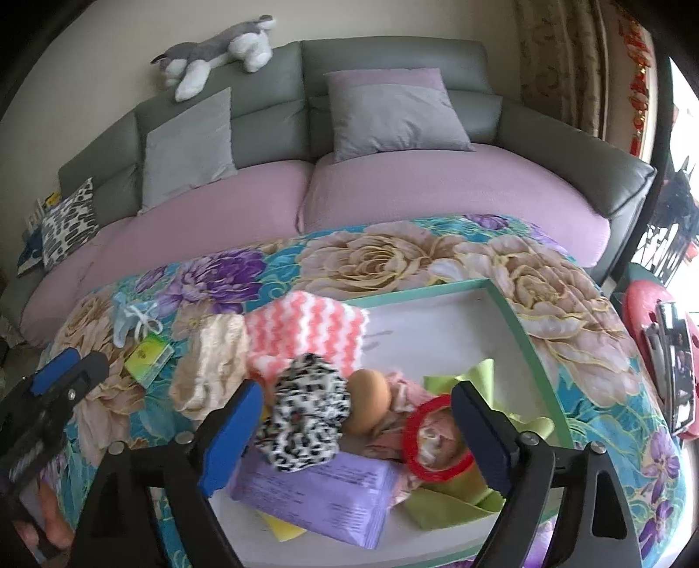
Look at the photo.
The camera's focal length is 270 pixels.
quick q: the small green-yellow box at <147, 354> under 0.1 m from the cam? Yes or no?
No

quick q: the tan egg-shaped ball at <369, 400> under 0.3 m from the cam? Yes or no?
Yes

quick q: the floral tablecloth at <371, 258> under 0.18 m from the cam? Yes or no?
No

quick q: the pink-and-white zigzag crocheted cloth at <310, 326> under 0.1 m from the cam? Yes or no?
No

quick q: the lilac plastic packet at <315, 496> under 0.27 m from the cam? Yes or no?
Yes

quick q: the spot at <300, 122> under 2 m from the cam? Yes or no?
Yes

